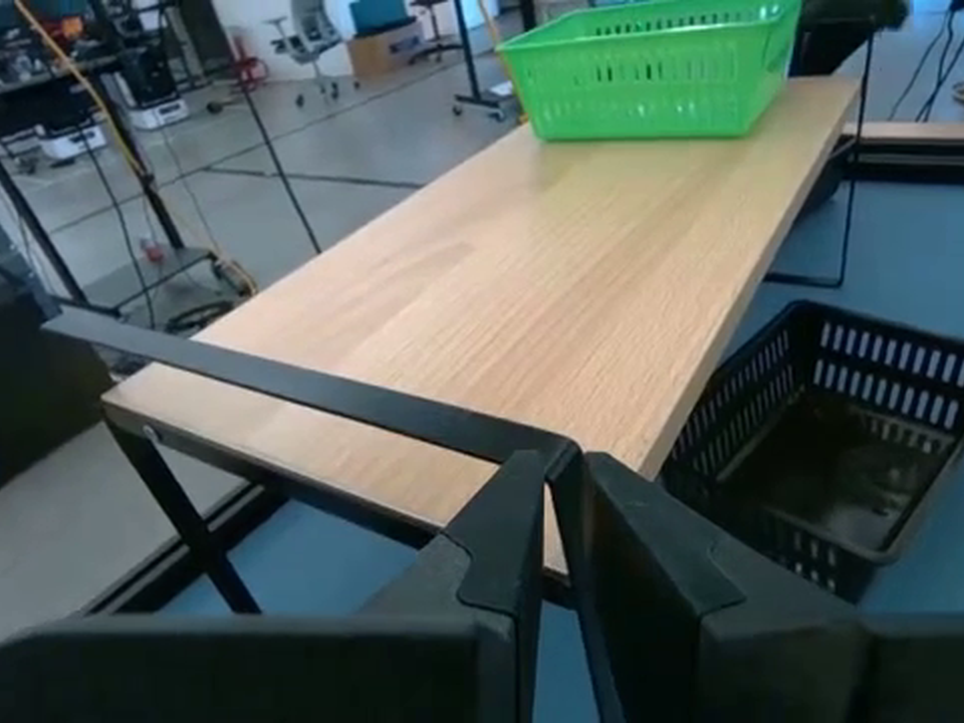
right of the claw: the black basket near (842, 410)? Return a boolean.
True
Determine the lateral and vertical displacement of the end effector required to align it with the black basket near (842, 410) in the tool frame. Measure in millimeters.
Right by 184 mm, down by 94 mm.
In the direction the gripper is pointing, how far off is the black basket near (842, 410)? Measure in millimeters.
244 mm.
